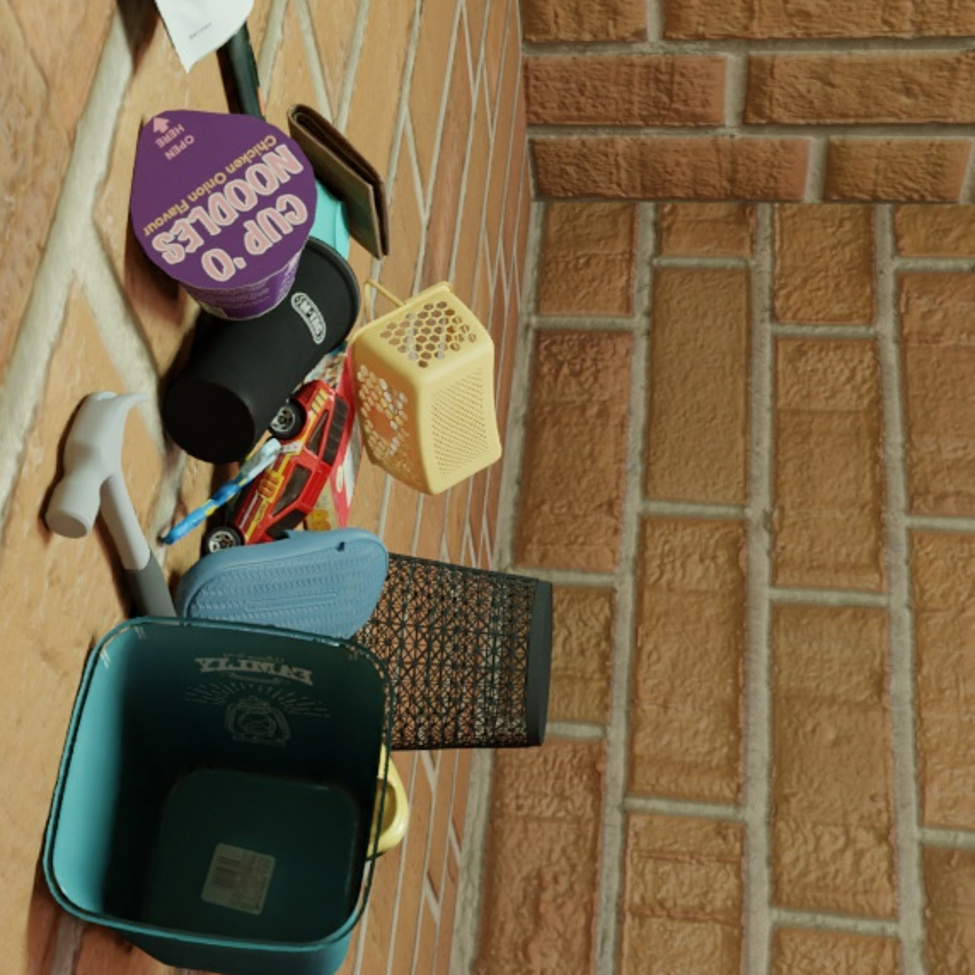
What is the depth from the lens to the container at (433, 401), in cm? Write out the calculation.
Opposite edges: (436, 284), (435, 495)
True size across the line of sight: about 21.4 cm
Size in the image = sqrt((436 - 435)^2 + (495 - 284)^2) = 211 px
Focal length: about 1560 px
Depth = focal length * true size / size in the image = 1560 * 21.4 / 211 = 158.2 cm
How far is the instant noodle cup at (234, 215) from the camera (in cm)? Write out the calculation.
Opposite edges: (222, 112), (222, 318)
True size across the line of sight: about 14.1 cm
Size in the image = 318 - 112 = 206 px
Depth = focal length * true size / size in the image = 1560 * 14.1 / 206 = 106.8 cm
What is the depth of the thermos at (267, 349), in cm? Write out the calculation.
Opposite edges: (336, 252), (174, 443)
True size across the line of sight: about 18.8 cm
Size in the image = sqrt((336 - 174)^2 + (443 - 252)^2) = 250 px
Depth = focal length * true size / size in the image = 1560 * 18.8 / 250 = 117.3 cm
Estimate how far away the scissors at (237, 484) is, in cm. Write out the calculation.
Opposite edges: (258, 461), (217, 506)
True size across the line of sight: about 5.2 cm
Size in the image = sqrt((258 - 217)^2 + (506 - 461)^2) = 61 px
Depth = focal length * true size / size in the image = 1560 * 5.2 / 61 = 133.0 cm
